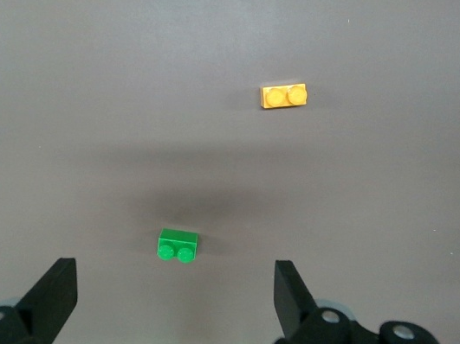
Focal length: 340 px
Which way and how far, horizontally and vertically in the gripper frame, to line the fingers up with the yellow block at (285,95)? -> right: 136 millimeters, up: 99 millimeters
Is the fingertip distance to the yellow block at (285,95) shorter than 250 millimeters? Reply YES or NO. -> NO
